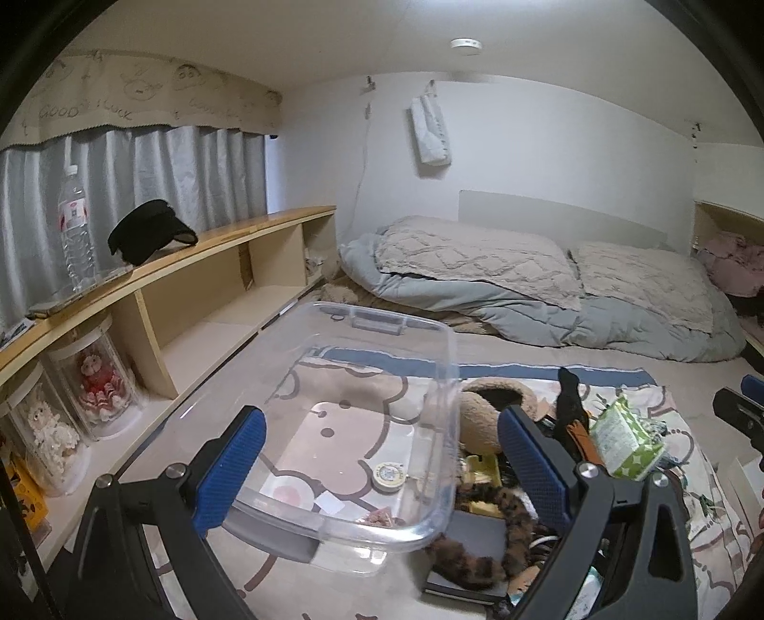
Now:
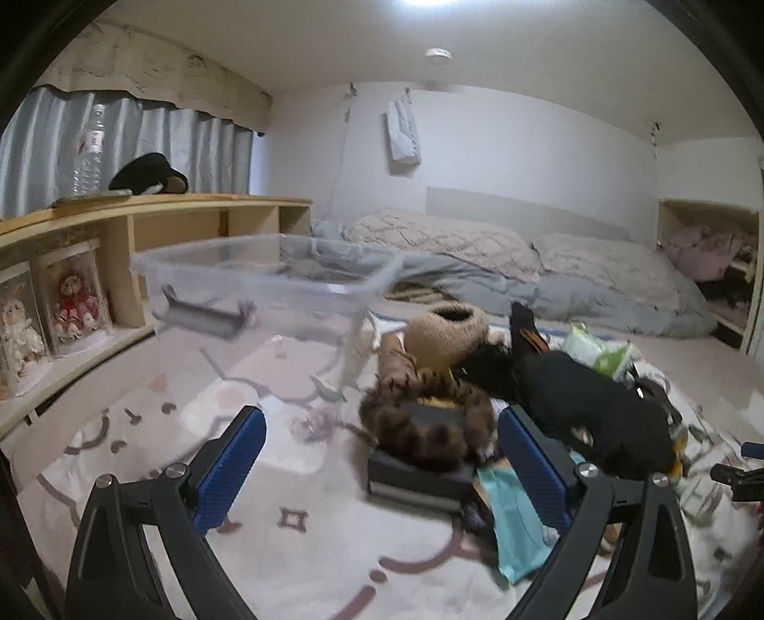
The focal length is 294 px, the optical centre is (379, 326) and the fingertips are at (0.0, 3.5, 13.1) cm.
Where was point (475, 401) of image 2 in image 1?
[518, 521]
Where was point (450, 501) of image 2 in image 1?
[487, 602]
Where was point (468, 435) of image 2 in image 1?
[508, 564]
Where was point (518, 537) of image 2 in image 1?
out of view
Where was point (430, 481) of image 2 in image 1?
[474, 594]
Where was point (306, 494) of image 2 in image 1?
[372, 597]
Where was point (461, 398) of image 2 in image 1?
[506, 510]
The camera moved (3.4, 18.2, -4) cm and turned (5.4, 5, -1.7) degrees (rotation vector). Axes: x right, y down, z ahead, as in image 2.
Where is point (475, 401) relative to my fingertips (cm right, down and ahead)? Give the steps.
Match in image 1: (518, 521)
Lens distortion: too large to triangulate
Depth by eye ≈ 29.3 cm
Right of the camera ≈ 10.3 cm
Down from the camera ≈ 8.0 cm
From the fingertips = (right, down, depth) - fingertips = (10.3, 8.0, 29.3) - (0.0, 3.5, 13.1) = (10.3, 4.5, 16.2) cm
Between the fingers? no
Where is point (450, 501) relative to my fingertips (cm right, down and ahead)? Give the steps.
Match in image 1: (487, 602)
Lens distortion: too large to triangulate
Depth by eye ≈ 22.4 cm
Right of the camera ≈ 6.4 cm
Down from the camera ≈ 15.7 cm
From the fingertips = (right, down, depth) - fingertips = (6.4, 15.7, 22.4) - (0.0, 3.5, 13.1) = (6.4, 12.2, 9.3) cm
Between the fingers? no
